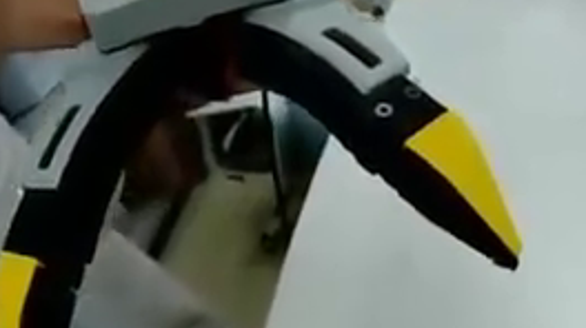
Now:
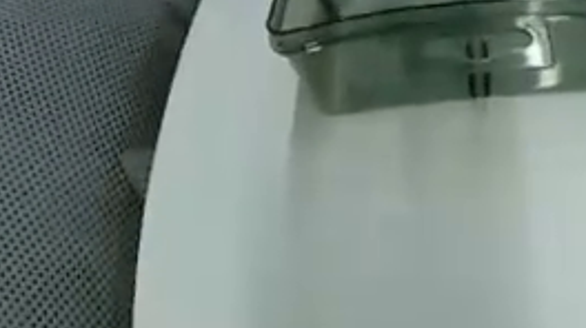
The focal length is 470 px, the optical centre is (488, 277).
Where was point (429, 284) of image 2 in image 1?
out of view
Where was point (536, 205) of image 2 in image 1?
out of view
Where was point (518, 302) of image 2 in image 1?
out of view
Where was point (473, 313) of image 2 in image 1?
out of view
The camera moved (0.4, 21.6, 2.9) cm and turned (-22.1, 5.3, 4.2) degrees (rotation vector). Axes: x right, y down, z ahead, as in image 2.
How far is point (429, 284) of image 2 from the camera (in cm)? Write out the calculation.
In image 1: out of view, so can't triangulate
Depth by eye ≈ 13.8 cm
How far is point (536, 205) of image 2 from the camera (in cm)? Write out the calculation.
In image 1: out of view, so can't triangulate
Depth by eye ≈ 14.2 cm
